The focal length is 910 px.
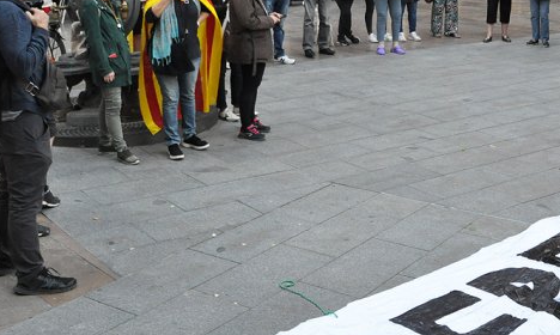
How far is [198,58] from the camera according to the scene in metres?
8.07

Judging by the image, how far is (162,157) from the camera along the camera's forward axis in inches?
320

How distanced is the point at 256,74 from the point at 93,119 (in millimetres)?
1540

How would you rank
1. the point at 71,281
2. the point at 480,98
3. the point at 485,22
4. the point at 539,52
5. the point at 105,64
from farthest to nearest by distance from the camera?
the point at 485,22 → the point at 539,52 → the point at 480,98 → the point at 105,64 → the point at 71,281

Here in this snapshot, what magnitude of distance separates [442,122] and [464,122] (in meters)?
0.23

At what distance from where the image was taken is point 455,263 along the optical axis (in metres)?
5.49

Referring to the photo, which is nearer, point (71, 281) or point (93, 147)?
point (71, 281)

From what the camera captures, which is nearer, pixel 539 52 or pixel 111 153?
pixel 111 153

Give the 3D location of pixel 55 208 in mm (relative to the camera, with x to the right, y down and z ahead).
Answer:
(-1619, 298, 6801)

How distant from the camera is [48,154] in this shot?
5316mm

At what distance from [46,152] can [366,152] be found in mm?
3581

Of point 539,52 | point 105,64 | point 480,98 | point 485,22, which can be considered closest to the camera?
point 105,64

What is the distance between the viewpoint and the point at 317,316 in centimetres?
492

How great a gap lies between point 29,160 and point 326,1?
890cm

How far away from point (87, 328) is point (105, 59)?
303 cm

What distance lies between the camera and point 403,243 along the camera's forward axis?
5927 mm

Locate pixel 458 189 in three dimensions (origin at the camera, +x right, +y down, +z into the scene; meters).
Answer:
(1.40, 0.17, 7.05)

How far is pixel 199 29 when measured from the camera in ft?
28.6

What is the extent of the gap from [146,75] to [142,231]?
2.42 metres

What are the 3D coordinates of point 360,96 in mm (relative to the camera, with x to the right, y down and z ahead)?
(949, -838, 10670)

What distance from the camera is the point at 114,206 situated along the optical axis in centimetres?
683

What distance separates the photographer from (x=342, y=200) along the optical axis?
6836mm

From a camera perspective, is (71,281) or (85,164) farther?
(85,164)
